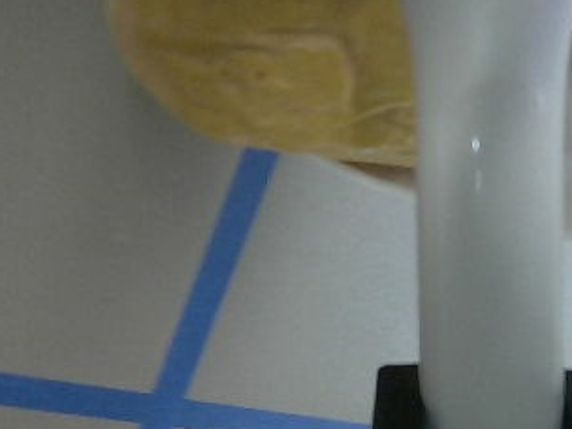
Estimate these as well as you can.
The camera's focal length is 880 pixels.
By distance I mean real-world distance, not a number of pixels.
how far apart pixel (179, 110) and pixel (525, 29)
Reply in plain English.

Between pixel (179, 110) and pixel (525, 29), the distance is 3 in.

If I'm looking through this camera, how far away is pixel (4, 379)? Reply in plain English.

Relative to the camera, pixel (4, 379) sits at a depth of 10 in.

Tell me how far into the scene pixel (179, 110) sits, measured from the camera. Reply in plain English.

Measured from the camera, pixel (179, 110) is 7 in away.

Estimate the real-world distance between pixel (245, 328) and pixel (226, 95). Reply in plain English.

The segment joining pixel (245, 328) and pixel (226, 95) has a length of 4 in.

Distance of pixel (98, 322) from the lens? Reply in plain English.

The estimated depth of pixel (98, 322) from the camera is 10 in.

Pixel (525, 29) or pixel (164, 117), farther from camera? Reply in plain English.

Comparing pixel (525, 29) with pixel (164, 117), the object at greater depth is pixel (164, 117).

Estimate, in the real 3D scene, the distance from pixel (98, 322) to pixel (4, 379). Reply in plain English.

Pixel (98, 322) and pixel (4, 379) are 1 in apart.

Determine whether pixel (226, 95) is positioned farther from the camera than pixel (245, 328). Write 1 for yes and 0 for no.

0

